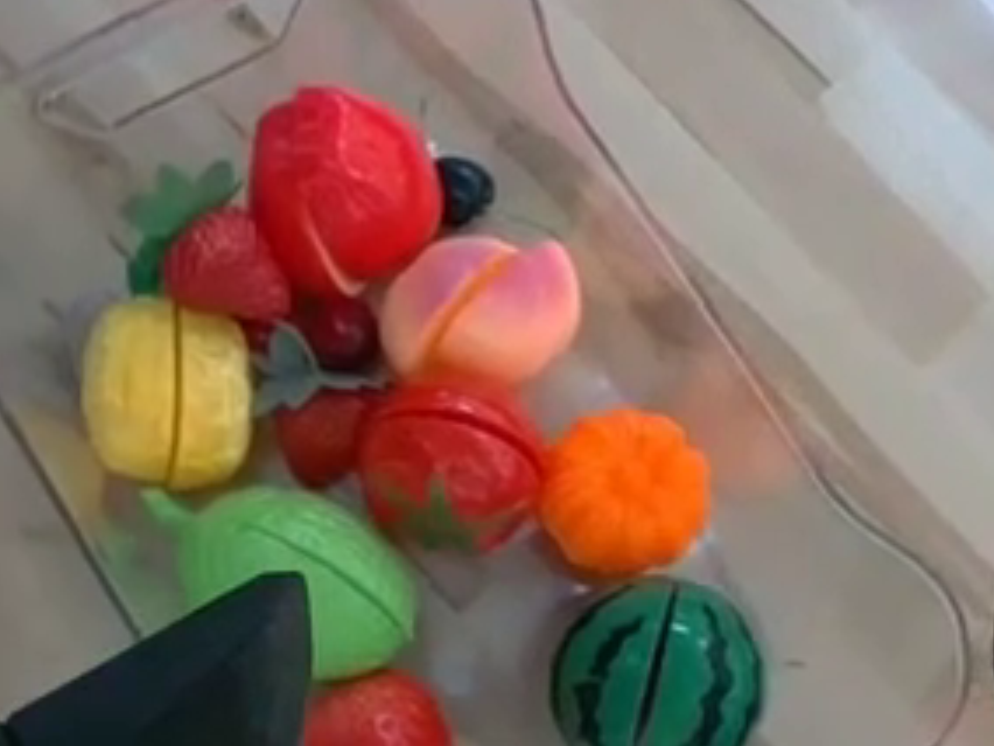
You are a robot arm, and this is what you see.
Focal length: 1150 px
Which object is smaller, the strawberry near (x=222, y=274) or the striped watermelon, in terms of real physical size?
the strawberry
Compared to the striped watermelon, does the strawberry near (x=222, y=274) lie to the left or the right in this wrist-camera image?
left
